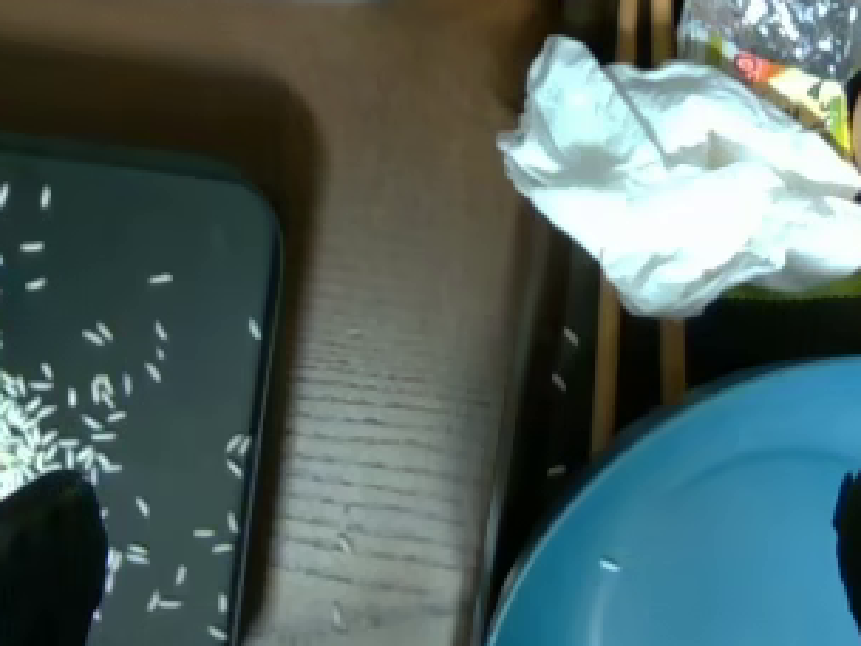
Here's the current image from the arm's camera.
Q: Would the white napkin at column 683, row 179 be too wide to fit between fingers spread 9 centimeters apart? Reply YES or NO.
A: NO
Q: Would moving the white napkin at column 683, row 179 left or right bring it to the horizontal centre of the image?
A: left
